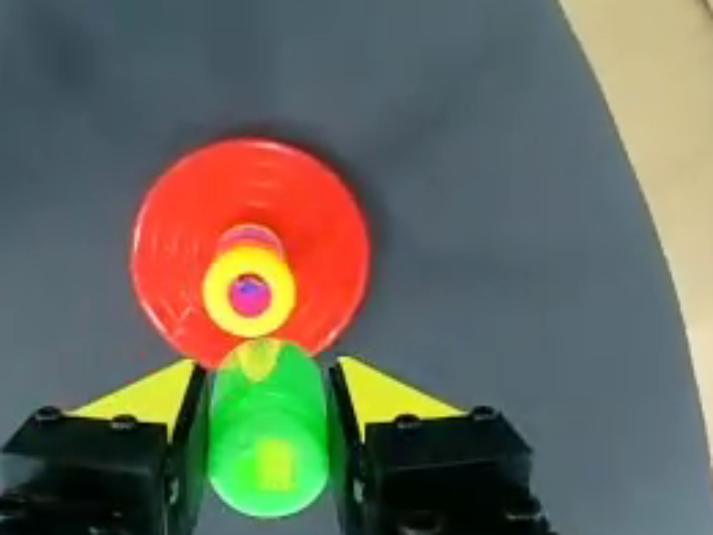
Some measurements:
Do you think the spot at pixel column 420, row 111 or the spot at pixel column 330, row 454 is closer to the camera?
the spot at pixel column 330, row 454

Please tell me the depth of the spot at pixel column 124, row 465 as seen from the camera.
8.0 centimetres

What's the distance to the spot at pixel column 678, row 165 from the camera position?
130.0 centimetres

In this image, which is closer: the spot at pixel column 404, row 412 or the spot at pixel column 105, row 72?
the spot at pixel column 404, row 412

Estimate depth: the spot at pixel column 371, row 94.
43.4 centimetres

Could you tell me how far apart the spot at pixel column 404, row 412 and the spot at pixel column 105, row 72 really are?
39.3 centimetres

